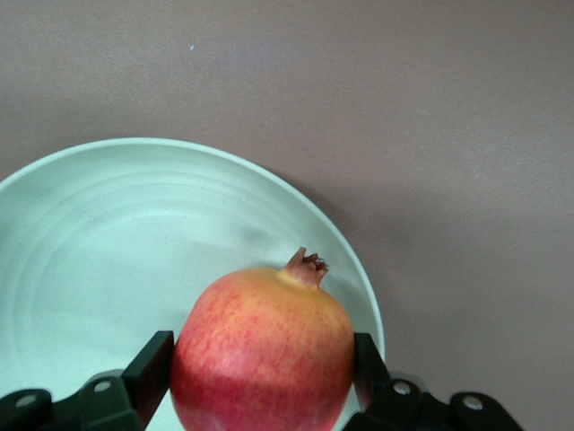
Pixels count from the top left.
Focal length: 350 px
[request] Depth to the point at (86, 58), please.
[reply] 6.6 in
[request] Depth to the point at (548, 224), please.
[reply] 7.2 in
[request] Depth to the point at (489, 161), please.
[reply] 7.0 in
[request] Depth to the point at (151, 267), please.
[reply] 7.0 in
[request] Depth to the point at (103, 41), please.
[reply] 6.5 in
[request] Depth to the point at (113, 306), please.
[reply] 7.1 in
